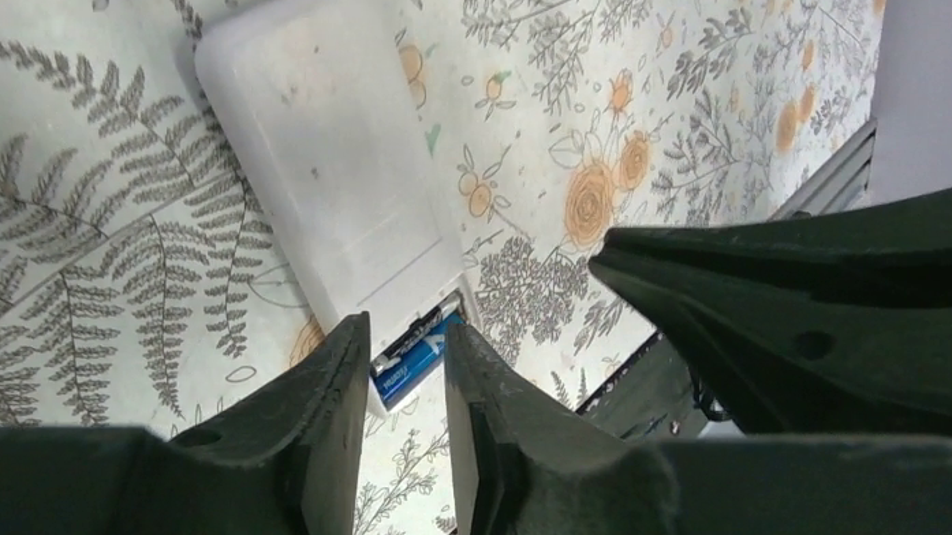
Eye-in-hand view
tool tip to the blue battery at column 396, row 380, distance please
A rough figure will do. Estimated at 5cm.
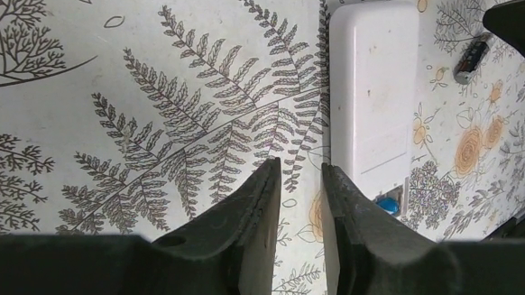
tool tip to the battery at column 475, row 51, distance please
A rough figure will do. Estimated at 18cm.
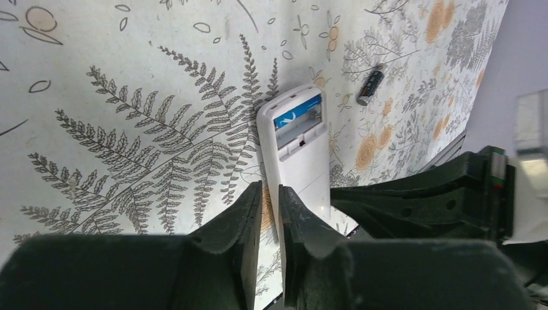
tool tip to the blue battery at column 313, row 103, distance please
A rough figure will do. Estimated at 7cm.
